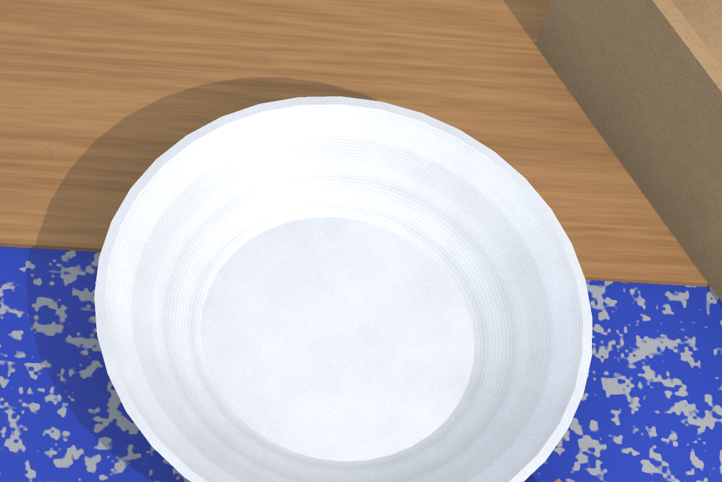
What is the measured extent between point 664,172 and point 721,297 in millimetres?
44

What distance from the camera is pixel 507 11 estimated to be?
0.87 meters

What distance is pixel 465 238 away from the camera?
0.81 metres

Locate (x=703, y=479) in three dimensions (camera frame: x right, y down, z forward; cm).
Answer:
(10.6, 7.4, 79.1)

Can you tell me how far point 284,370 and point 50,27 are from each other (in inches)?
5.76

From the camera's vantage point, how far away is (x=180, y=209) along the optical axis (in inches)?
31.21

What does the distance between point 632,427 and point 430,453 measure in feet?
0.23

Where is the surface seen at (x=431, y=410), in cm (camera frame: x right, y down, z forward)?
(2.2, 5.2, 78.3)

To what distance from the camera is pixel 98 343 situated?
78.5 cm

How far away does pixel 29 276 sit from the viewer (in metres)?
0.79

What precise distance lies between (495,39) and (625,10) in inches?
2.79

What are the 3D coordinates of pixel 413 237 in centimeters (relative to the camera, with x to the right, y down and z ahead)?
(1.7, -0.1, 81.2)

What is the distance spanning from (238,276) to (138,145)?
2.29 inches

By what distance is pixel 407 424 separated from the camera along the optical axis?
2.556 feet

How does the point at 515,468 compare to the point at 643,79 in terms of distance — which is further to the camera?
the point at 643,79

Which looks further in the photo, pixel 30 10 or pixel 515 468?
pixel 30 10

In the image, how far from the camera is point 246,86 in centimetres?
83.8

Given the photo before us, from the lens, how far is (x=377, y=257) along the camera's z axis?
807 mm

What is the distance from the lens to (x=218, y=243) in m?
0.80

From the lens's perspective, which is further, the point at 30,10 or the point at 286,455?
the point at 30,10

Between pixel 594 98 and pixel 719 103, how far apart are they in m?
0.07
